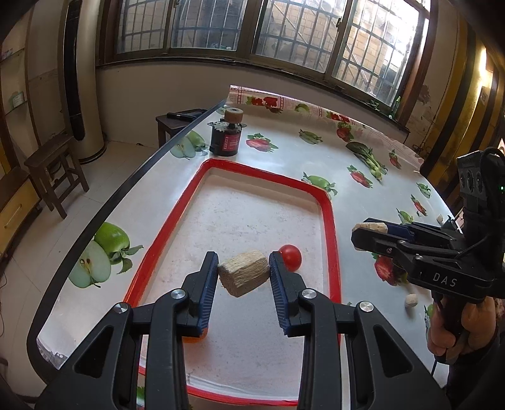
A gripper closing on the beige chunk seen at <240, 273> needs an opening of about 0.032 meters.
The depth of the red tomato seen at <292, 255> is 0.209 meters.
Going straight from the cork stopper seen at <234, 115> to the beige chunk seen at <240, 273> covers 0.297 meters.
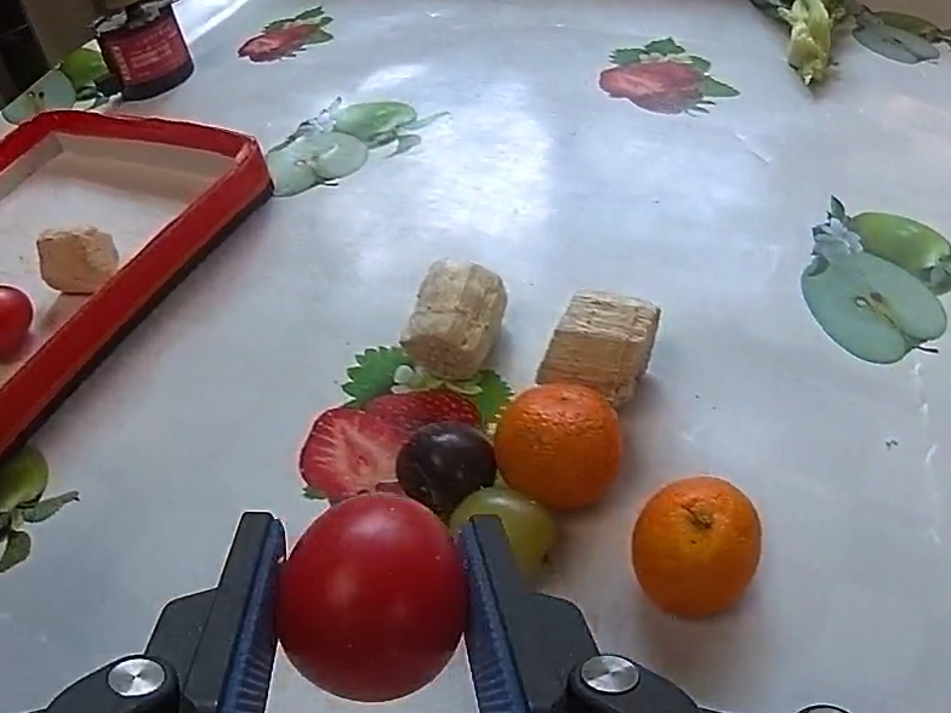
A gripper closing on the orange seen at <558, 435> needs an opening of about 0.034 meters.
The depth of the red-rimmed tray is 0.381 meters.
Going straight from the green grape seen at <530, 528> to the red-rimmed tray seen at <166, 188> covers 0.278 meters.
